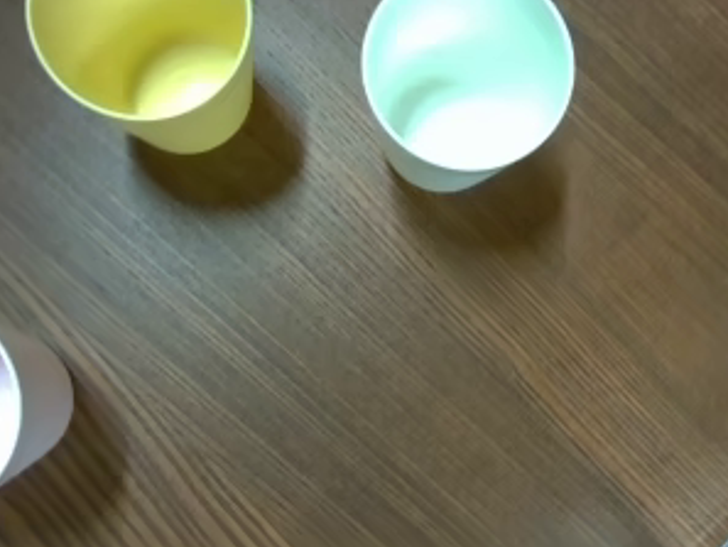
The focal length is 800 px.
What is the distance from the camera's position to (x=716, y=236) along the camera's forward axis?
0.36 m

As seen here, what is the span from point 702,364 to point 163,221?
25.4 cm

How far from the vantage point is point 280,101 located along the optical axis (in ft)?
1.22

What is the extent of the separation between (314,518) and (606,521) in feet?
0.43

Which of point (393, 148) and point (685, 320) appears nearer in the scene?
point (393, 148)

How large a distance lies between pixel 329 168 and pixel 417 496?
15.3 centimetres

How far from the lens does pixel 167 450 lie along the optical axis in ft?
1.15

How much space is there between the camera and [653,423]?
0.35 meters

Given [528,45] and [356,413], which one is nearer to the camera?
[528,45]

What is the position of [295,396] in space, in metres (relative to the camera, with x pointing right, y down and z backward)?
(-0.030, 0.055, -0.354)

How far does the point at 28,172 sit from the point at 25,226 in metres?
0.02

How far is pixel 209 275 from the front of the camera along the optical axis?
361 millimetres

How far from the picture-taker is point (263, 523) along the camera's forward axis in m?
0.35

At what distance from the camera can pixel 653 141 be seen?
1.215 feet

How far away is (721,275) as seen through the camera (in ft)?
1.19

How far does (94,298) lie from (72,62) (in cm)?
10.0

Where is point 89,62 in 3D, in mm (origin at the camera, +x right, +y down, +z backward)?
(-108, -83, -333)

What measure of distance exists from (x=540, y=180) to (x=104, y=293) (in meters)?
0.20

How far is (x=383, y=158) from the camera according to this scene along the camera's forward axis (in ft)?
1.20

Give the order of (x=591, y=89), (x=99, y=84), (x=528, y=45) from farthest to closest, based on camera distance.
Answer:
(x=591, y=89) → (x=99, y=84) → (x=528, y=45)

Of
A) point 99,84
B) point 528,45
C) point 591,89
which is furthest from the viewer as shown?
point 591,89

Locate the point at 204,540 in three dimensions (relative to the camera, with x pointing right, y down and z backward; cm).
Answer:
(-6.9, 11.7, -34.6)

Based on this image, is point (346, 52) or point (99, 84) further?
point (346, 52)
